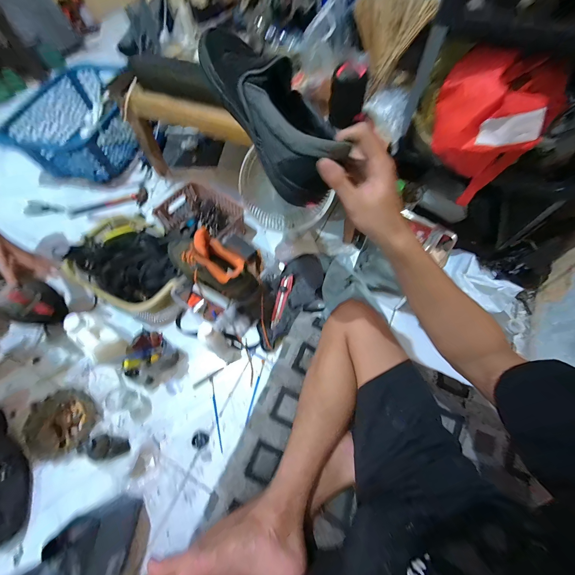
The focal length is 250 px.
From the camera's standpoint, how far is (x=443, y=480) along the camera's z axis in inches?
15.96

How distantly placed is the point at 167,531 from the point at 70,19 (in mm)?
2473

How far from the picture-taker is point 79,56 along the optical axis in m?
1.53

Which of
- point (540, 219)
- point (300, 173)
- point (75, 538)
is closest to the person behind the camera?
point (300, 173)

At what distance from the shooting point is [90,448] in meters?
0.48

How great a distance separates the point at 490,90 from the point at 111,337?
863mm

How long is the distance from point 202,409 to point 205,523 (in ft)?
0.69

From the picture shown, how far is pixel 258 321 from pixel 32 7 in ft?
6.47

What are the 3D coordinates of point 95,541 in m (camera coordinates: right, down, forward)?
(-0.314, 0.417, 0.418)

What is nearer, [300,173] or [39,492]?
[300,173]

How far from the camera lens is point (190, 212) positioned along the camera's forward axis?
0.87 m

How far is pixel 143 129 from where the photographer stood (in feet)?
2.68

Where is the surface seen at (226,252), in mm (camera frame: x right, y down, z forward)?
(-131, -75, 543)

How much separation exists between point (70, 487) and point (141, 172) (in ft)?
3.22

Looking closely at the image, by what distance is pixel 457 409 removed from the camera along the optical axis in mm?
553

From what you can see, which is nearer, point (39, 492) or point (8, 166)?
point (39, 492)

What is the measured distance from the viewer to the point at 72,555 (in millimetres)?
377

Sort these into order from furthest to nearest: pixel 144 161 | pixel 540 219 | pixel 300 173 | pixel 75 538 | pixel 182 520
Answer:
pixel 144 161 → pixel 540 219 → pixel 182 520 → pixel 75 538 → pixel 300 173

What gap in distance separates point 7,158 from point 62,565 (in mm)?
1369

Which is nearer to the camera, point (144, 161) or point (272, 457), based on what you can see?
point (272, 457)

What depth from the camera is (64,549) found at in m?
0.37

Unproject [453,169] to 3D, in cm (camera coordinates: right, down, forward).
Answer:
(37.0, -26.2, 56.7)

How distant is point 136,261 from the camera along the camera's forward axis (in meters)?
0.70
